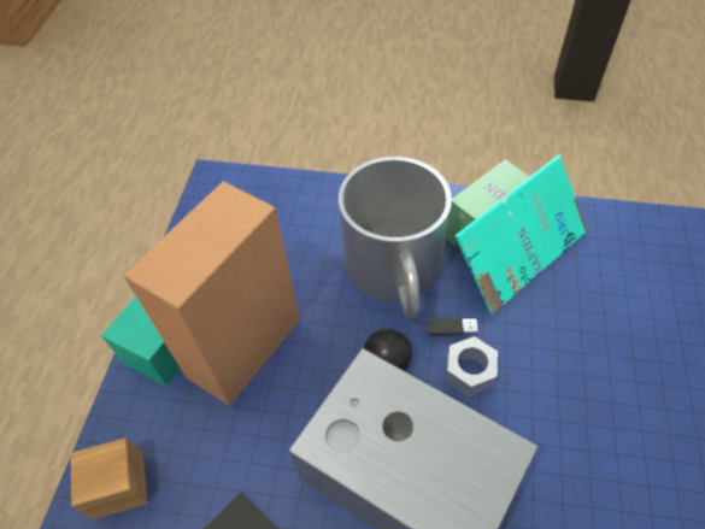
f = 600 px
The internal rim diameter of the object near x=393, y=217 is 0.08 m.
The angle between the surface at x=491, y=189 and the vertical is 90°.
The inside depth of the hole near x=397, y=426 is 0.03 m.
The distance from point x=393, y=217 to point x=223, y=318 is 0.22 m.
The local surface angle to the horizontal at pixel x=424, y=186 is 90°.
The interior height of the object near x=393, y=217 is 0.08 m.
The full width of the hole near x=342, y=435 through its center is 0.02 m.
